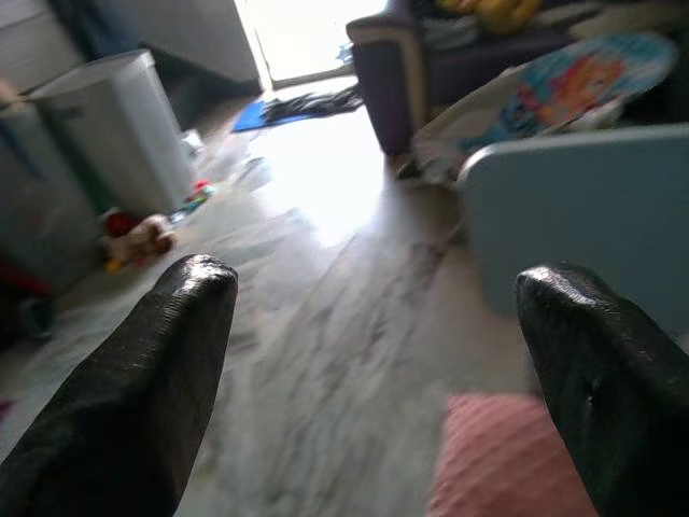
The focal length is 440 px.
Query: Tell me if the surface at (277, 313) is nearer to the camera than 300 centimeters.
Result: Yes.
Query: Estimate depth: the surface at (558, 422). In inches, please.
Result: Maybe 3.3 inches.
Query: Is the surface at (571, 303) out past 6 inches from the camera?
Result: No.
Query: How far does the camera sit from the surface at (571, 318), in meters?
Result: Roughly 0.079 meters.
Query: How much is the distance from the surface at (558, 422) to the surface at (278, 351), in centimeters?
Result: It comes to 103.8 centimeters.
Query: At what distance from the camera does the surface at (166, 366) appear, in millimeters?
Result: The surface at (166, 366) sits about 66 millimeters away.
